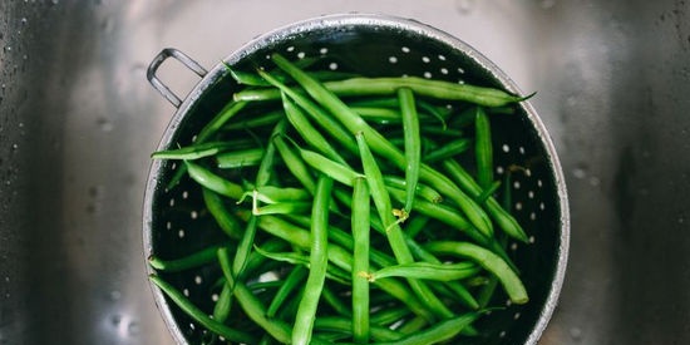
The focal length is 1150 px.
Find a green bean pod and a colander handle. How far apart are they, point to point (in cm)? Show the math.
Green bean pod: pixel (394, 225), depth ≈ 63.4 cm
Colander handle: pixel (159, 63), depth ≈ 66.2 cm
Difference across the image ≈ 16.3 cm
Depth difference = 66.2 - 63.4 = 2.8 cm
Distance = √(difference across the image² + depth difference²) = √(16.3² + 2.8²) = 16.5 cm
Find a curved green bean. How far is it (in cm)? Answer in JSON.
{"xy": [410, 144], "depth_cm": 64.8}
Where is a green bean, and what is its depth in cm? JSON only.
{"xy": [417, 87], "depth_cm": 66.4}
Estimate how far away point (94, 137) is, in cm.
75.8
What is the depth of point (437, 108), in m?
0.677
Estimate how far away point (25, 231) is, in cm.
72.9
